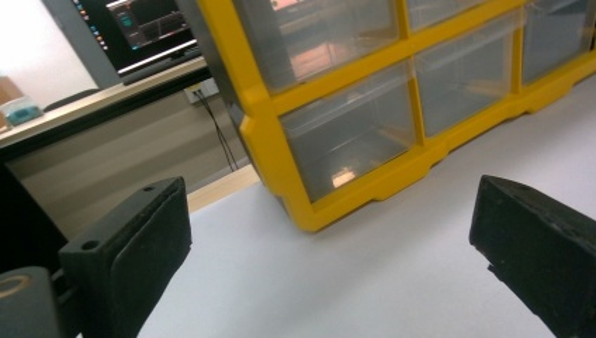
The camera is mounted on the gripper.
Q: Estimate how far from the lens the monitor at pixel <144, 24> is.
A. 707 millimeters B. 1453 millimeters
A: B.
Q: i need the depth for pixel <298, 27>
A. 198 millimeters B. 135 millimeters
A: A.
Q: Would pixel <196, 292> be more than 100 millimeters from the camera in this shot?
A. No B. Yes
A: B.
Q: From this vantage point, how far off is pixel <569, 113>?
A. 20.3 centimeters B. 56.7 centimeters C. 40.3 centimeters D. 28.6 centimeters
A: D.
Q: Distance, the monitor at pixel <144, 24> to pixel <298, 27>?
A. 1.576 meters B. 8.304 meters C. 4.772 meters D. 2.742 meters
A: A.
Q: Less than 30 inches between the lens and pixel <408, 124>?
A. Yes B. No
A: A.
